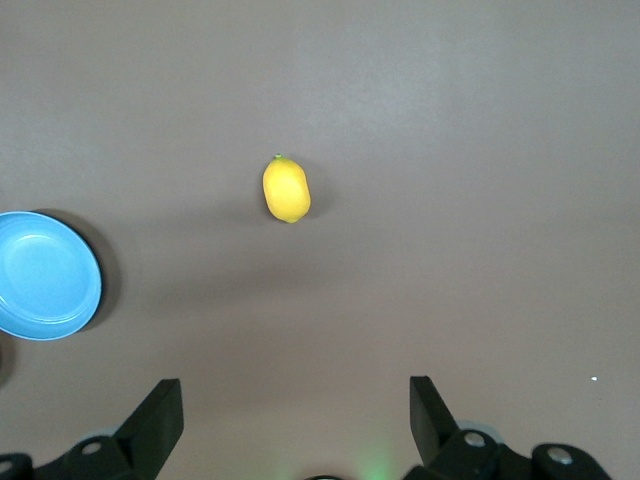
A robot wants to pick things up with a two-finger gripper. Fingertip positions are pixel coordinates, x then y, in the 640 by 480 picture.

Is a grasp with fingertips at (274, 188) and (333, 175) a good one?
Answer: No

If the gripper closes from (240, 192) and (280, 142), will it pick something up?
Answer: No

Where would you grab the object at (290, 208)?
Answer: [[258, 194], [315, 181]]

